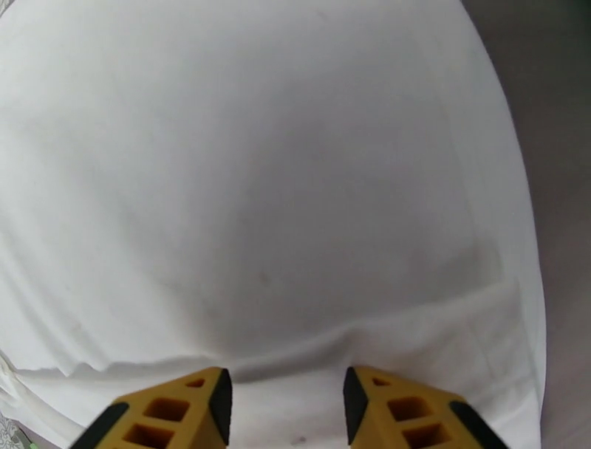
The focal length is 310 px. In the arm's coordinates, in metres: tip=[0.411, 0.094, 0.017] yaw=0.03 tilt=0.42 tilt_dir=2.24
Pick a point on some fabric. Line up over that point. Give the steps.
Fabric: at (275, 192)
Going straight down, the gripper lands at: (306, 373)
Error right in the picture ≈ -0.008 m
Error up in the picture ≈ 0.059 m
Picture right, in the arm's axes = (cos(yaw), sin(yaw)) = (cos(0.03), sin(0.03)) = (1.000, 0.030)
Picture up, in the arm's axes = (-sin(yaw), cos(yaw)) = (-0.030, 1.000)
Move = error right × picture right + error up × picture up = -0.008 × (1.000, 0.030) + 0.059 × (-0.030, 1.000) = (-0.010, 0.059) m
Target = tip + move = (0.411, 0.094) + (-0.010, 0.059) = (0.401, 0.153) m
Length of the move = √((-0.010)² + 0.059²) = 0.060 m
Lined up before the move (within 0.02 m)? 0.060 ≥ 0.02, so no
